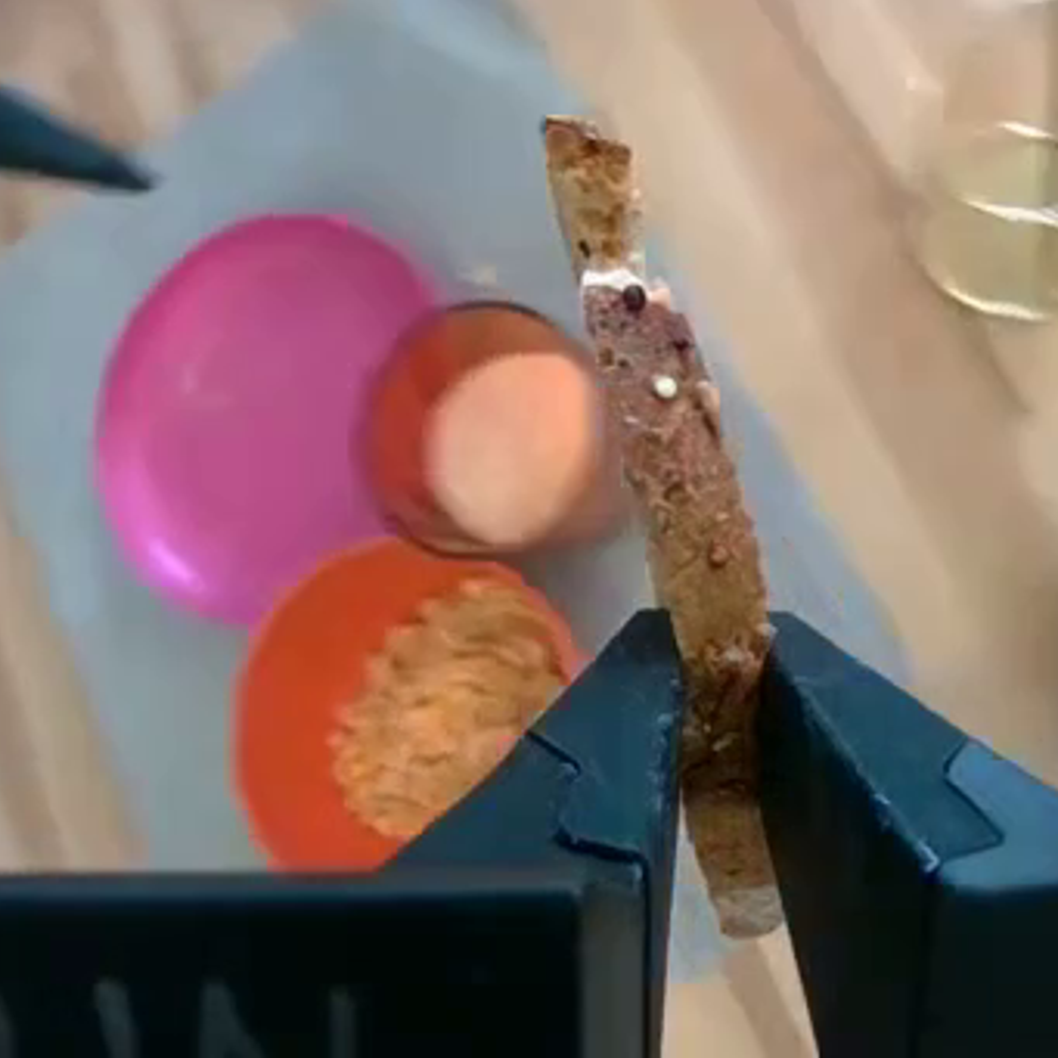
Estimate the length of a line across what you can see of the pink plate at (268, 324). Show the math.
Actual span ~ 19.2 cm
Opposite edges: (204, 613), (297, 214)
Span in the image = sqrt((297 - 204)**2 + (613 - 214)**2) = 410 px
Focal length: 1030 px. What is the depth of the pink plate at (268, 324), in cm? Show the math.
Distance from the camera = focal length * actual span / span in the image = 1030 * 19.2 / 410 = 48.2 cm
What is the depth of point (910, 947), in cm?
6.9
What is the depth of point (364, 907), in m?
0.036
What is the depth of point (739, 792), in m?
0.100
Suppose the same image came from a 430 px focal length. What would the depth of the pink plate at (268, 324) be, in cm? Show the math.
Distance from the camera = focal length * actual span / span in the image = 430 * 19.2 / 410 = 20.1 cm
